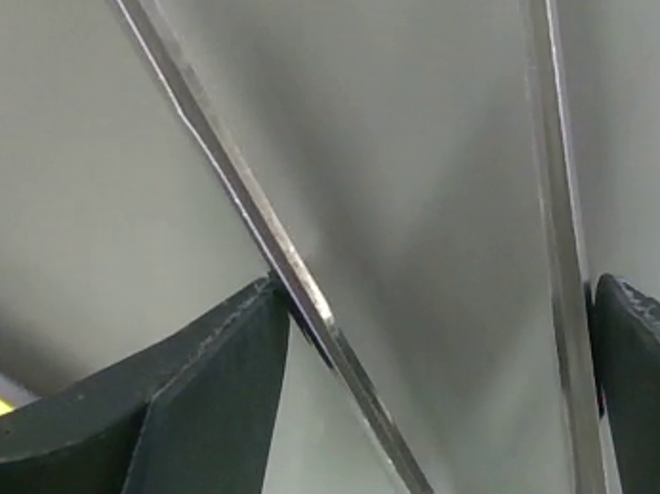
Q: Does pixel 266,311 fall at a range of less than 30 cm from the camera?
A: Yes.
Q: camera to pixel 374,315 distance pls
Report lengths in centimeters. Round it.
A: About 16 cm.
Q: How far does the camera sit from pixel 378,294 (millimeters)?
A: About 160 mm.
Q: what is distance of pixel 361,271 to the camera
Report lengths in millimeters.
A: About 159 mm.
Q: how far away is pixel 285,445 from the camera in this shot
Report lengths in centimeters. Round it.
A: About 17 cm.
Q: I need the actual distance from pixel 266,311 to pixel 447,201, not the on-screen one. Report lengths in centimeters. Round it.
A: About 5 cm.
